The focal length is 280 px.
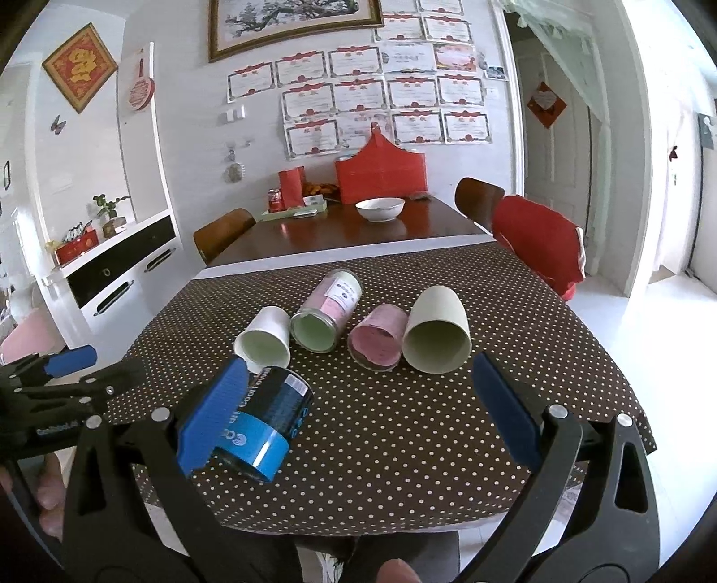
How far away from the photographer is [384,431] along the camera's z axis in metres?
0.251

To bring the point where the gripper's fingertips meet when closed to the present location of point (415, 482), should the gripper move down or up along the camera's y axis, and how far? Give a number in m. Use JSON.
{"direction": "down", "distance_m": 0.146}

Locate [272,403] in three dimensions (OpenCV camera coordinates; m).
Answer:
(-0.081, 0.117, 0.227)

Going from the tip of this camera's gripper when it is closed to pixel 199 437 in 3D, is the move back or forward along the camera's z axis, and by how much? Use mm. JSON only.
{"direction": "back", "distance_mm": 64}

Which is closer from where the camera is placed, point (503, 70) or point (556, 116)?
point (503, 70)

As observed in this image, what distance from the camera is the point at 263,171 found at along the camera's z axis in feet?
4.460

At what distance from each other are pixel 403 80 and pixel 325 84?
40.1 centimetres

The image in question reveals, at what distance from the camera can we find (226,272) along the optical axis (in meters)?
0.683

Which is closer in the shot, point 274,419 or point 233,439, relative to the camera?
point 233,439

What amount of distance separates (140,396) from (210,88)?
1575 mm

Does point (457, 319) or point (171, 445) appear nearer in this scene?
point (171, 445)

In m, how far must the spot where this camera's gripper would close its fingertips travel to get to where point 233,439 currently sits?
0.157

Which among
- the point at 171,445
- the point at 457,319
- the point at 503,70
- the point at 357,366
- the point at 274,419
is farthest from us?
the point at 503,70

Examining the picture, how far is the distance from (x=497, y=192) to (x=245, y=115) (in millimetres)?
1297

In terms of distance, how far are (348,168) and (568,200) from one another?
6.163 ft

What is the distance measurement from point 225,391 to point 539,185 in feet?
8.824

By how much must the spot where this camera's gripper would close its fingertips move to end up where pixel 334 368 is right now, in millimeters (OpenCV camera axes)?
(-35, 82, 217)

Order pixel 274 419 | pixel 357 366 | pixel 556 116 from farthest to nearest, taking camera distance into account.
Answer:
1. pixel 556 116
2. pixel 357 366
3. pixel 274 419

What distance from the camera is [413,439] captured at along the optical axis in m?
0.237

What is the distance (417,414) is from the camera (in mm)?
265

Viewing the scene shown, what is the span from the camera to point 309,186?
1.320 m

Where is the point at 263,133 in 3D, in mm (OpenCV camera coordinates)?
(-515, -762, 1268)

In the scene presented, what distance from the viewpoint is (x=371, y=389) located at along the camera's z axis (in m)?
0.307

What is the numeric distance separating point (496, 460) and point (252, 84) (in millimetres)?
1682

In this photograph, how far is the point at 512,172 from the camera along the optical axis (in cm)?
137.0

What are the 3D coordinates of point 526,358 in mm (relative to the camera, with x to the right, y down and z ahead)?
(216, 107, 302)

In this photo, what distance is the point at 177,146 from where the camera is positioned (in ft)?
4.100
